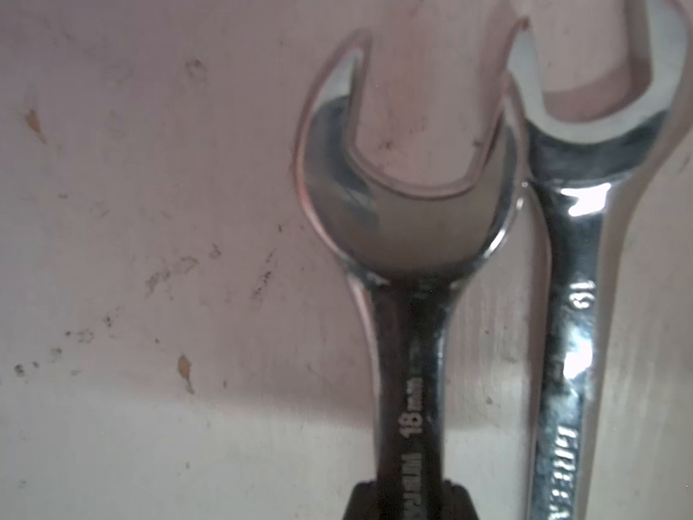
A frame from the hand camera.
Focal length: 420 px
**Report the depth value at the spot at pixel column 622, row 377. Give it in mm.**
93 mm

**How far back from the lens is the spot at pixel column 106, row 297 (mm)?**
116 mm

**How far away from the viewer does the spot at pixel column 368, row 465 sit (mm)?**
117 mm

**How far back from the lens is the spot at pixel column 352, row 329 (mm)?**
105 mm

**is the camera less than 70 mm away from the spot at pixel column 210, row 115
Reply YES or NO.**
NO

**What's the distance from my viewpoint to the spot at pixel column 265, row 467 (mm)?**
124 mm

